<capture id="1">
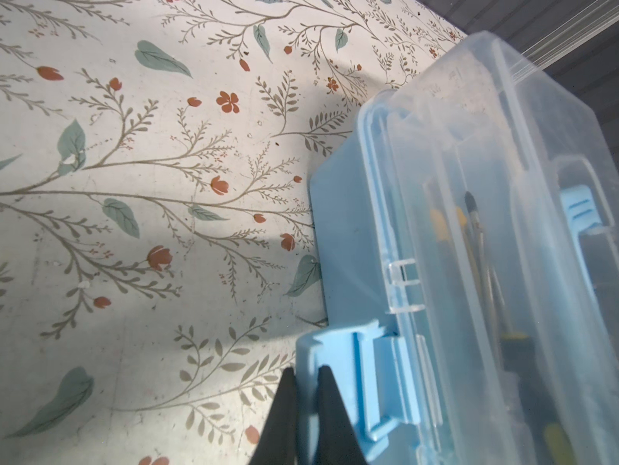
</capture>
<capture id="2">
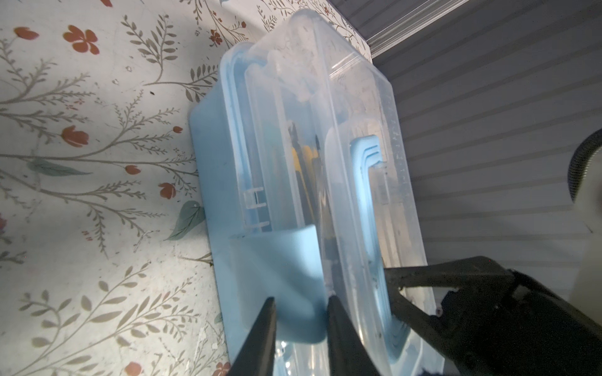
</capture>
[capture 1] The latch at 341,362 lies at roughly 10.5 cm from the camera.
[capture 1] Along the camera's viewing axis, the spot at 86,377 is 11.3 cm out.
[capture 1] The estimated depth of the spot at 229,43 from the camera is 19.6 cm.
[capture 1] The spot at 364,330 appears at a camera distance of 11.4 cm.
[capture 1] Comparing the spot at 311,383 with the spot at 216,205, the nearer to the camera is the spot at 311,383.
